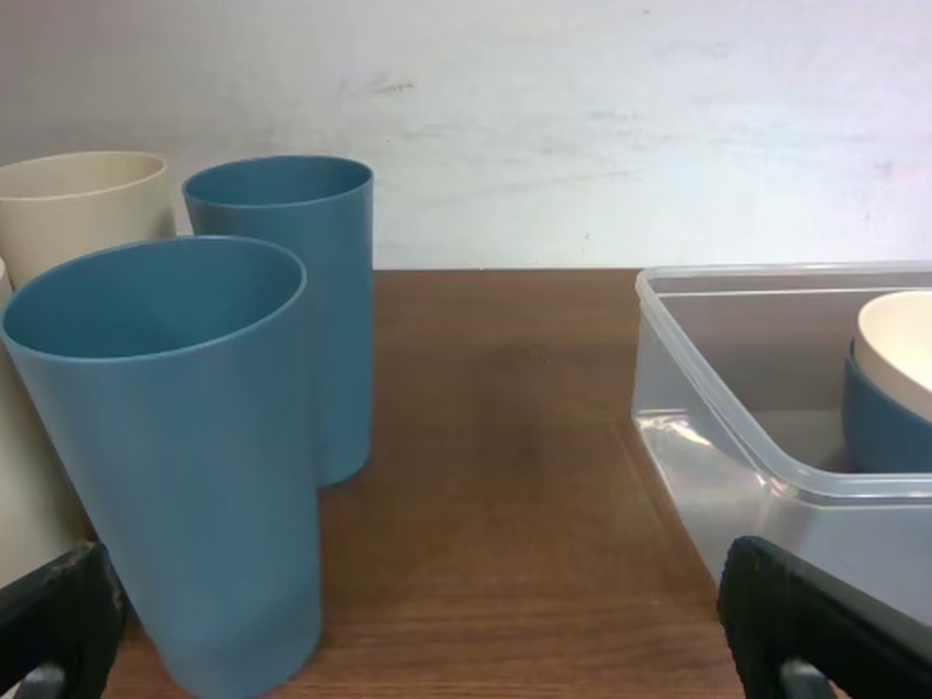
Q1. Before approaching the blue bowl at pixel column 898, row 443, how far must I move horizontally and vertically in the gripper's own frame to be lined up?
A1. 23.0 cm to the right; 10.2 cm down.

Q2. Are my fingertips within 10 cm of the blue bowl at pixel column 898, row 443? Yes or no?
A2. No.

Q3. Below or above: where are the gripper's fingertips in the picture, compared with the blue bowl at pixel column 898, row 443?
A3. Below.

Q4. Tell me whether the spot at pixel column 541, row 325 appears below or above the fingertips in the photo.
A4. Above.

